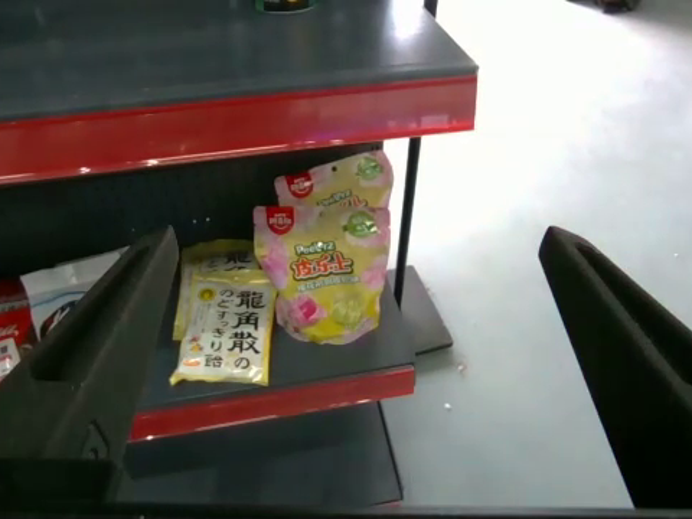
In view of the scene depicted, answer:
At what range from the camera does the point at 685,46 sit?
8.435 ft

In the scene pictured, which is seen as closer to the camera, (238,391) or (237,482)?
(238,391)

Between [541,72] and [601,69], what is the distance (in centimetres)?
31.0

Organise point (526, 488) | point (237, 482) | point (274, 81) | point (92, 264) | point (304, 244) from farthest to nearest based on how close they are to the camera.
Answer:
point (526, 488)
point (237, 482)
point (92, 264)
point (304, 244)
point (274, 81)

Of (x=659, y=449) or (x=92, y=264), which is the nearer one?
(x=659, y=449)

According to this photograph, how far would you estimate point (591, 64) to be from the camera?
7.964 ft

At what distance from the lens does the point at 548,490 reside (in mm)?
1142

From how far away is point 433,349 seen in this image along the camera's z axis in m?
1.354

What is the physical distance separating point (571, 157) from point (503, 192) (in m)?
0.386

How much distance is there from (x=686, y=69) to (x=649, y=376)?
9.854ft

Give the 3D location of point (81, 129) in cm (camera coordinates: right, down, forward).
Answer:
(-17.4, -8.6, 30.5)

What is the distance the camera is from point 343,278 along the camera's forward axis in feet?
2.053

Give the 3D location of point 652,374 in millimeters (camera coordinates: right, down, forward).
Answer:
(53, 20, 85)

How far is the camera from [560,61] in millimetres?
2437

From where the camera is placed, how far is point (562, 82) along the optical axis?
7.581 ft

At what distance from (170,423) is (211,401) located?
0.211 ft

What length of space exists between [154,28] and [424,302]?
1.137 metres

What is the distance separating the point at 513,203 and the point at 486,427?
34.58 inches

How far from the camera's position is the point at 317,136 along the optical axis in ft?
1.118

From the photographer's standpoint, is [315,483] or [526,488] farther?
[526,488]

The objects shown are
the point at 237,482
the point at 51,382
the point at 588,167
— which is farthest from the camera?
the point at 588,167

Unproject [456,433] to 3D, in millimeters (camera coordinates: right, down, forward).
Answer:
(277, 439, 1218)

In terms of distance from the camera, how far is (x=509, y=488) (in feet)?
3.734
